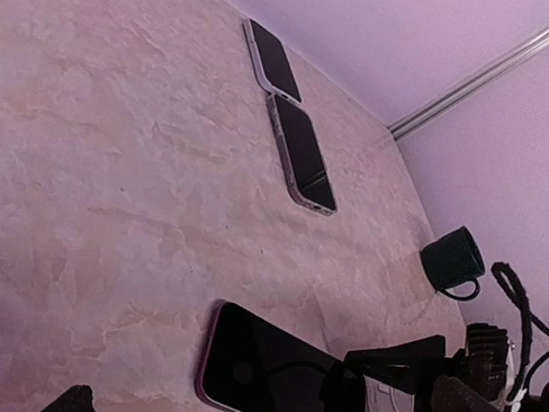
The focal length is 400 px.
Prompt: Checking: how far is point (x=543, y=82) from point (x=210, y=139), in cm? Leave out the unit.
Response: 80.7

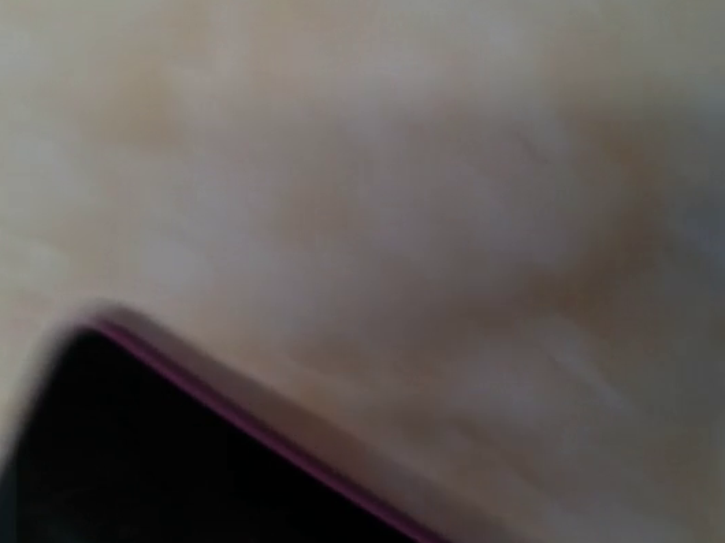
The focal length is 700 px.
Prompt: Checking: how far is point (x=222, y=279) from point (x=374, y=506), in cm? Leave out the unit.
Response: 5.5

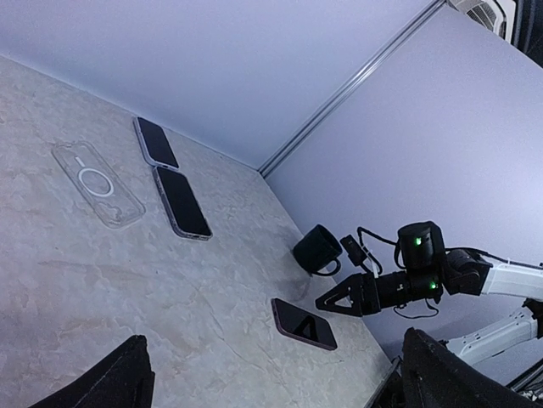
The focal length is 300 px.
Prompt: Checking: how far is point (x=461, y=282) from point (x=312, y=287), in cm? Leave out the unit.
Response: 33.4

